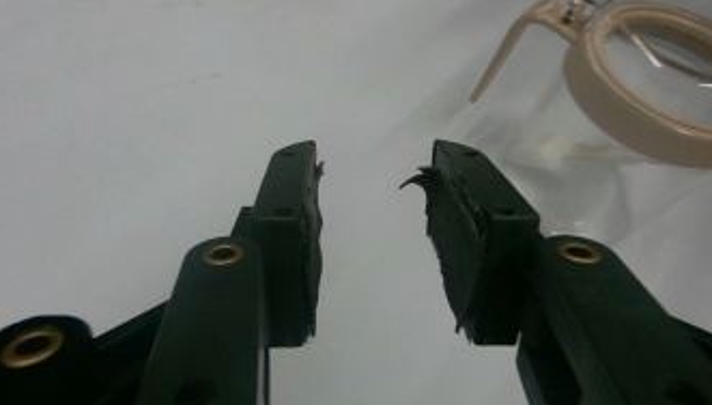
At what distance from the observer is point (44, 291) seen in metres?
0.195

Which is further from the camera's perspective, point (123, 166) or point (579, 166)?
point (579, 166)

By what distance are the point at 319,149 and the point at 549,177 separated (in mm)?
133

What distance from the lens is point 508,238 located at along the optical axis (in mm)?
80

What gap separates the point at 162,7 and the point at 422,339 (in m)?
0.266

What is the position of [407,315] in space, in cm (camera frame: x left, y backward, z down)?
(-2.3, -21.4, 5.1)

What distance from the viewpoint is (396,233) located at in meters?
0.237

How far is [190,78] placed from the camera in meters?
0.272

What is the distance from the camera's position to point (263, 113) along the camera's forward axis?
26.6 centimetres

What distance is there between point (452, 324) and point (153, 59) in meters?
0.228

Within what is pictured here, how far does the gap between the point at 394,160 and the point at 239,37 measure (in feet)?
0.437

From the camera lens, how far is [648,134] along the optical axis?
0.176 m

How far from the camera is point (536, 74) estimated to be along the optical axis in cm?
31.9

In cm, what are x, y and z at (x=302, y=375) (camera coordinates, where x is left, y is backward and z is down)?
(2.2, -19.3, 7.1)

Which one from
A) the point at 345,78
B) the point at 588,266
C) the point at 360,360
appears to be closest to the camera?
the point at 588,266

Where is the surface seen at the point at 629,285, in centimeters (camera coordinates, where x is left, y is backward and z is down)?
(-3.9, -6.7, 1.2)

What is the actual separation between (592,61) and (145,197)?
209 millimetres

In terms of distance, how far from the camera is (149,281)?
0.204 m

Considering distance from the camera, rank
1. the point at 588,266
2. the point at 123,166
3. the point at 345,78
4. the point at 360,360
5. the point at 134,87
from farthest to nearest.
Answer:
1. the point at 345,78
2. the point at 134,87
3. the point at 123,166
4. the point at 360,360
5. the point at 588,266

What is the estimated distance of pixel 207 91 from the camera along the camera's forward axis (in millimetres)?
269

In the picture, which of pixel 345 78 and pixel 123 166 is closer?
pixel 123 166
